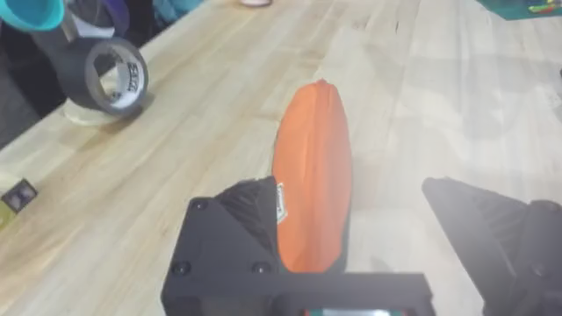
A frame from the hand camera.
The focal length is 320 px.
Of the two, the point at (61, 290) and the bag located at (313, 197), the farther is the point at (61, 290).
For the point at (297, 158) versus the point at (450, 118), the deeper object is the point at (450, 118).
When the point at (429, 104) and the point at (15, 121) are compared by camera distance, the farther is the point at (15, 121).
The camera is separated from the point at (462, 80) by 0.511 meters.
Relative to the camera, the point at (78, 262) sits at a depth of 0.303 meters.
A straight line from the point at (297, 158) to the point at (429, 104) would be 0.291 meters long.
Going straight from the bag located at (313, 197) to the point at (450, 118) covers 0.308 meters.
